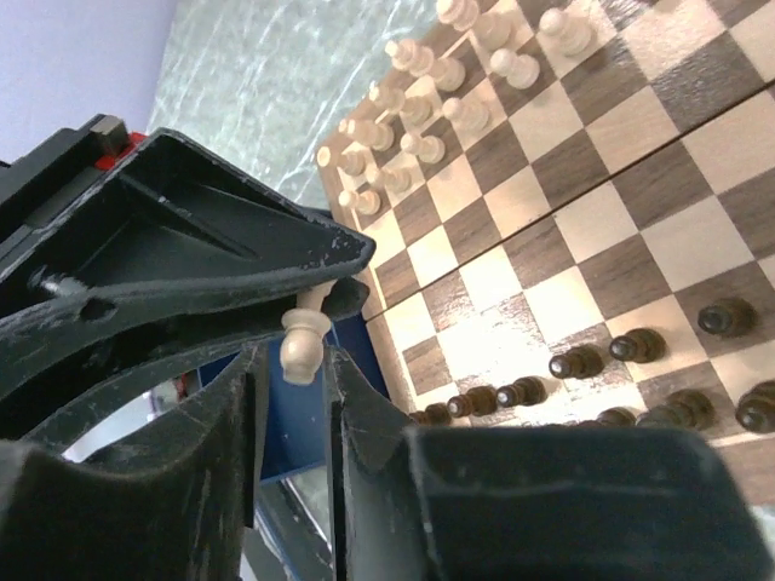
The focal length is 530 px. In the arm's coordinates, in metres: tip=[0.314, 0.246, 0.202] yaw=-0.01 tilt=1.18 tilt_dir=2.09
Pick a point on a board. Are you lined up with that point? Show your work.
Board: pixel (573, 251)
Going straight down, the gripper lands at: (317, 352)
Gap right in the image ≈ 0.004 m
Gap up in the image ≈ 0.042 m
Image right, in the arm's axes = (cos(yaw), sin(yaw)) = (cos(-0.01), sin(-0.01)) = (1.000, -0.010)
Image up, in the arm's axes = (-sin(yaw), cos(yaw)) = (0.010, 1.000)
Move = gap right × image right + gap up × image up = 0.004 × (1.000, -0.010) + 0.042 × (0.010, 1.000) = (0.004, 0.042) m
Goal = tip + move = (0.314, 0.246) + (0.004, 0.042) = (0.318, 0.288) m
Length of the move = √(0.004² + 0.042²) = 0.042 m
Lined up (within 0.02 m)? 0.042 ≥ 0.02, so no
